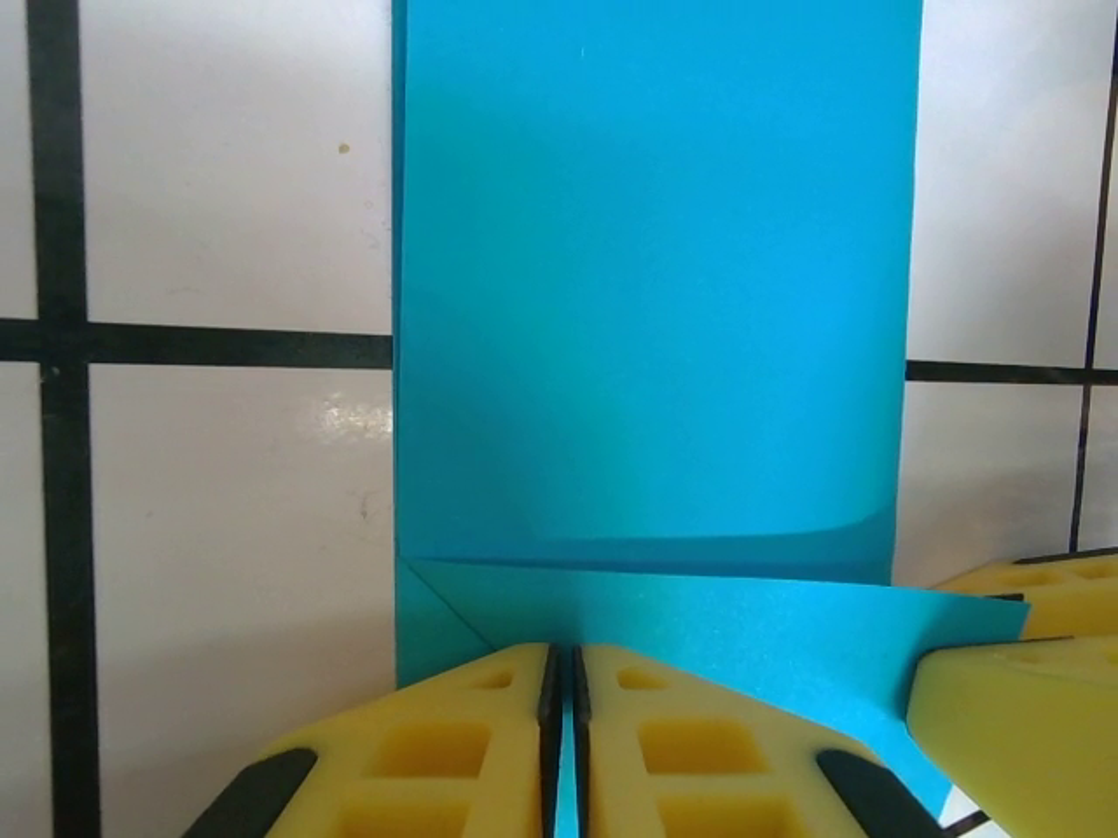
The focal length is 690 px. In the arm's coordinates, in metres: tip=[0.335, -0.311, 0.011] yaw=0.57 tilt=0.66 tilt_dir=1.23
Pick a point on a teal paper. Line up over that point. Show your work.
Teal paper: pixel (657, 219)
Where the gripper would land: (557, 668)
Gap right in the image ≈ 0.015 m
Gap up in the image ≈ 0.063 m
Image right, in the arm's axes = (cos(yaw), sin(yaw)) = (cos(0.57), sin(0.57)) = (0.842, 0.540)
Image up, in the arm's axes = (-sin(yaw), cos(yaw)) = (-0.540, 0.842)
Move = gap right × image right + gap up × image up = 0.015 × (0.842, 0.540) + 0.063 × (-0.540, 0.842) = (-0.021, 0.061) m
Goal = tip + move = (0.335, -0.311) + (-0.021, 0.061) = (0.314, -0.250) m
Length of the move = √((-0.021)² + 0.061²) = 0.065 m
Already lined up (within 0.02 m)? 0.065 ≥ 0.02, so no
